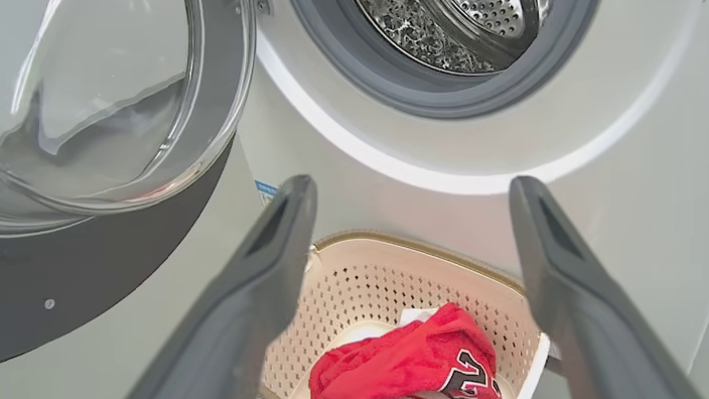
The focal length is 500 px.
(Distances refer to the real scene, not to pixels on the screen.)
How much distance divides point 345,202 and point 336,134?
0.086m

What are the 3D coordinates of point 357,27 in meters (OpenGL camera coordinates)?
(0.002, 0.175, -0.493)

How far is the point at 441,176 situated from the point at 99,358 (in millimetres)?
472

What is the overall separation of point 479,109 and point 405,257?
19.4 cm

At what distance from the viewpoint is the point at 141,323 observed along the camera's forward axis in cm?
67.3

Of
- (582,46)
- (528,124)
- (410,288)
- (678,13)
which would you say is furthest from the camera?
(410,288)

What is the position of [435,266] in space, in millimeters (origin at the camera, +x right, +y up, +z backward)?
(83, -68, -516)

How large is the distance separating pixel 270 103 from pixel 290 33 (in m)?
0.089

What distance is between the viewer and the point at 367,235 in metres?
0.547

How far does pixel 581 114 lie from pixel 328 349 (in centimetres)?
37.3

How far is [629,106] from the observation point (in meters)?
0.326

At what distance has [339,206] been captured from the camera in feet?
1.903

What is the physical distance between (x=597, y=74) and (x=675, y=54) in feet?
0.179

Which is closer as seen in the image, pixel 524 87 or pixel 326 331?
pixel 524 87

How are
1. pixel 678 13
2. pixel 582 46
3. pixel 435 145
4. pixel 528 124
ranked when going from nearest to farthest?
pixel 678 13 → pixel 582 46 → pixel 528 124 → pixel 435 145

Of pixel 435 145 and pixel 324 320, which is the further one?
pixel 324 320

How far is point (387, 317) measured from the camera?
1.943 ft

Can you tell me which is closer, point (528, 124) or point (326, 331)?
point (528, 124)

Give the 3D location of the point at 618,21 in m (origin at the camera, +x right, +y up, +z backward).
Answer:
(0.173, 0.116, -0.303)

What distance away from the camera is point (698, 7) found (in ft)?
0.850

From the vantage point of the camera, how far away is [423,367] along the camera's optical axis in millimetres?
434

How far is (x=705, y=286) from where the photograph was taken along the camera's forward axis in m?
0.361

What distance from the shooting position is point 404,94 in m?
0.450
